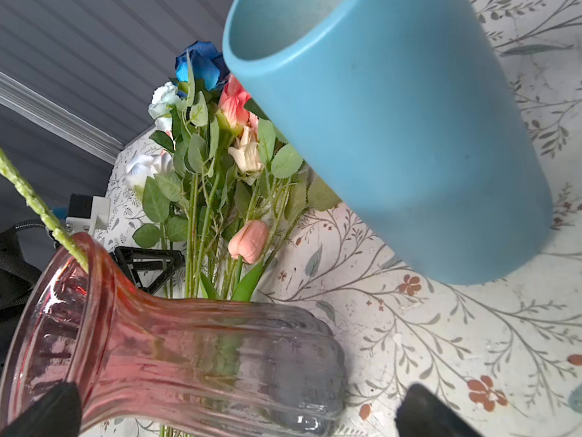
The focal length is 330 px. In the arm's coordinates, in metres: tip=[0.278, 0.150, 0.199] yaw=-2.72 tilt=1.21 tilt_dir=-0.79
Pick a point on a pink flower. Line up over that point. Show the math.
Pink flower: pixel (245, 245)
Spot straight below the gripper: (450, 436)
Error right in the picture: about -0.128 m
Error up in the picture: about 0.155 m
Picture right, in the arm's axes = (cos(yaw), sin(yaw)) = (cos(-2.72), sin(-2.72)) = (-0.912, -0.409)
Picture up, in the arm's axes = (-sin(yaw), cos(yaw)) = (0.409, -0.912)
Move = error right * picture right + error up * picture up = -0.128 * (-0.912, -0.409) + 0.155 * (0.409, -0.912) = (0.180, -0.089) m
Target = tip + move = (0.278, 0.150) + (0.180, -0.089) = (0.458, 0.061) m
Distance to move = sqrt(0.180^2 + (-0.089)^2) = 0.201 m
Lined up to begin with (within 0.02 m)? 0.201 >= 0.02, so no
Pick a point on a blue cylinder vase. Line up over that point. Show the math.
Blue cylinder vase: pixel (361, 56)
Spot straight below the gripper: (450, 436)
Error right in the picture: about 0.059 m, ignoring height (the point only appears left of the landing spot because of the viewpoint)
Error up in the picture: about 0.079 m
Picture right, in the arm's axes = (cos(yaw), sin(yaw)) = (cos(-2.72), sin(-2.72)) = (-0.912, -0.409)
Picture up, in the arm's axes = (-sin(yaw), cos(yaw)) = (0.409, -0.912)
Move = error right * picture right + error up * picture up = 0.059 * (-0.912, -0.409) + 0.079 * (0.409, -0.912) = (-0.021, -0.096) m
Target = tip + move = (0.278, 0.150) + (-0.021, -0.096) = (0.257, 0.054) m
Distance to move = sqrt((-0.021)^2 + (-0.096)^2) = 0.098 m
Lined up to begin with (within 0.02 m)? 0.098 >= 0.02, so no
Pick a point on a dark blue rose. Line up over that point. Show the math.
Dark blue rose: pixel (209, 66)
Spot straight below the gripper: (450, 436)
Error right in the picture: about -0.109 m
Error up in the picture: about 0.333 m
Picture right, in the arm's axes = (cos(yaw), sin(yaw)) = (cos(-2.72), sin(-2.72)) = (-0.912, -0.409)
Picture up, in the arm's axes = (-sin(yaw), cos(yaw)) = (0.409, -0.912)
Move = error right * picture right + error up * picture up = -0.109 * (-0.912, -0.409) + 0.333 * (0.409, -0.912) = (0.236, -0.259) m
Target = tip + move = (0.278, 0.150) + (0.236, -0.259) = (0.514, -0.109) m
Distance to move = sqrt(0.236^2 + (-0.259)^2) = 0.350 m
Lined up to begin with (within 0.02 m)? 0.350 >= 0.02, so no
